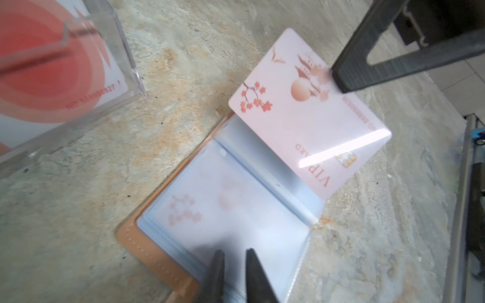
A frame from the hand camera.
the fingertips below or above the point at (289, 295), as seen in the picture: Above.
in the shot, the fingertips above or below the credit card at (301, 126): Below.
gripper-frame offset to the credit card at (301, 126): 4.2 cm to the right, 5.7 cm up and 4.1 cm forward.
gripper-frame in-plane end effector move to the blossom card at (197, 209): 2.3 cm to the left and 1.6 cm up.
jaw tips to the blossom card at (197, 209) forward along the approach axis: 1.7 cm.
